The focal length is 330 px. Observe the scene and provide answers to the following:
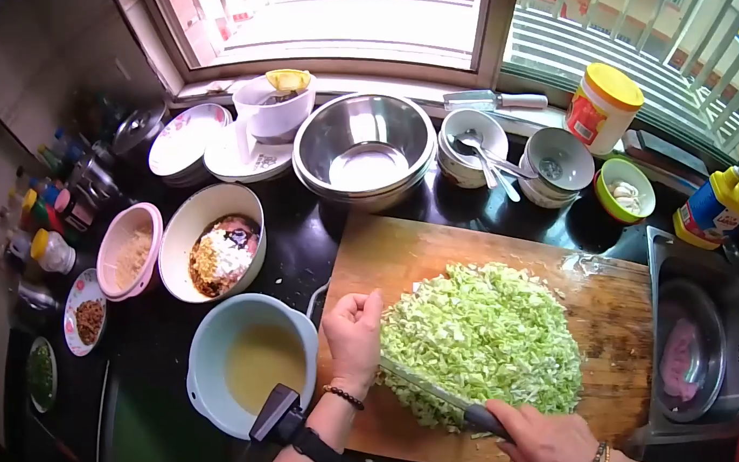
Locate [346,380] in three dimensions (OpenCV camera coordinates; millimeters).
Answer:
(-26, 148, 308)

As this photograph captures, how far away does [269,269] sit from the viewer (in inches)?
20.78

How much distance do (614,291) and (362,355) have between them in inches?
16.68

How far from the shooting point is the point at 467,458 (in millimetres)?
349

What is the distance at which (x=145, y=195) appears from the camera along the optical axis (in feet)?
2.426

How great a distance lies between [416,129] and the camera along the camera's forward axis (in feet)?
1.676

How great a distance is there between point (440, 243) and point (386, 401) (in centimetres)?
25.0

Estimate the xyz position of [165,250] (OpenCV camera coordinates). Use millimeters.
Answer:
(-351, 20, 487)

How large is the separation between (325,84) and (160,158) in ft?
1.248

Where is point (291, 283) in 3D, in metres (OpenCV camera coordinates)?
(-0.128, 0.081, 0.521)

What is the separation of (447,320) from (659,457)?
469 millimetres

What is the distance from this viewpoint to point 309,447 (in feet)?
0.845

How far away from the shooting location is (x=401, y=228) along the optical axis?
0.525 meters

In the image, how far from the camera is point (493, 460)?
1.127 ft

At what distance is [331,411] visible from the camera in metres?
0.286

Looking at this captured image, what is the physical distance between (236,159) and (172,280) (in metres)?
0.237

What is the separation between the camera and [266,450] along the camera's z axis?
0.276 metres

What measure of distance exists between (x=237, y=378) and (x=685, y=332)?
1004 mm
